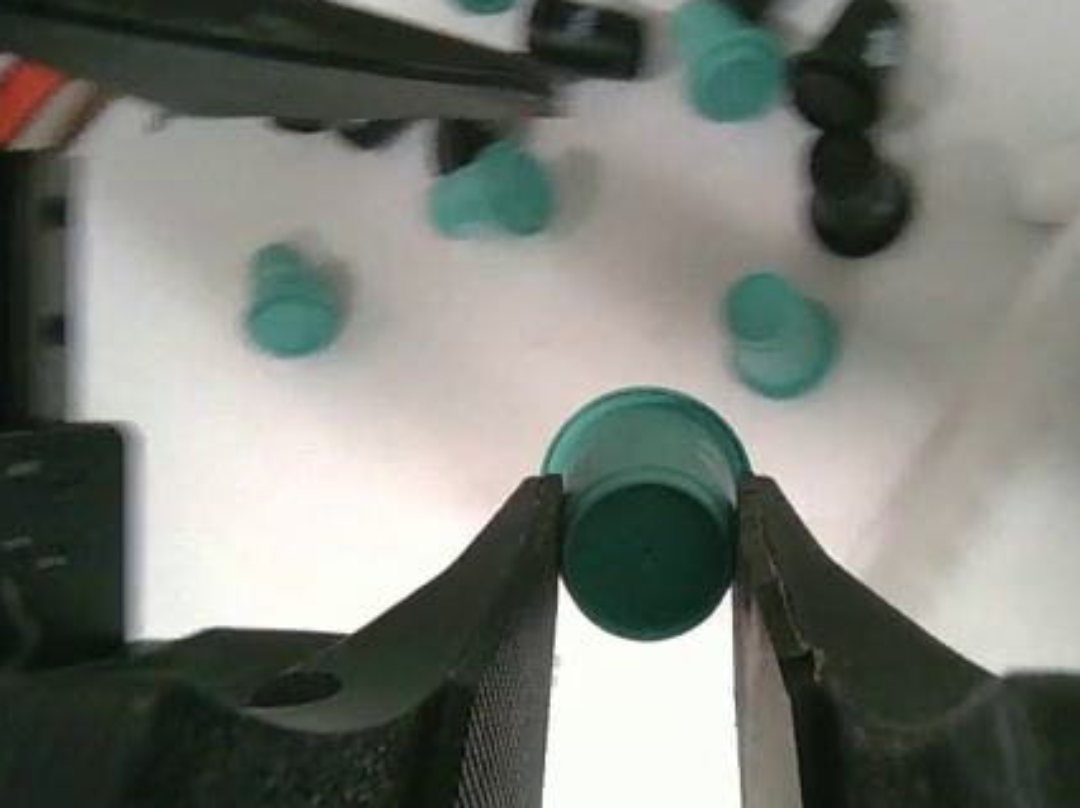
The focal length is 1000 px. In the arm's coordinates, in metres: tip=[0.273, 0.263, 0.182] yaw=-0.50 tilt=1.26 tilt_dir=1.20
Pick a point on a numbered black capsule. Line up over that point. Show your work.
Numbered black capsule: pixel (581, 39)
Spot straight below the gripper: (610, 508)
Gap right in the picture ~ -0.080 m
Gap up in the picture ~ 0.220 m
Picture right, in the arm's axes = (cos(yaw), sin(yaw)) = (cos(-0.50), sin(-0.50)) = (0.878, -0.479)
Picture up, in the arm's axes = (-sin(yaw), cos(yaw)) = (0.479, 0.878)
Move = gap right * picture right + gap up * picture up = -0.080 * (0.878, -0.479) + 0.220 * (0.479, 0.878) = (0.035, 0.231) m
Target = tip + move = (0.273, 0.263) + (0.035, 0.231) = (0.308, 0.494) m
Distance to move = sqrt(0.035**2 + 0.231**2) = 0.234 m
Lined up already (within 0.02 m)? 0.234 >= 0.02, so no
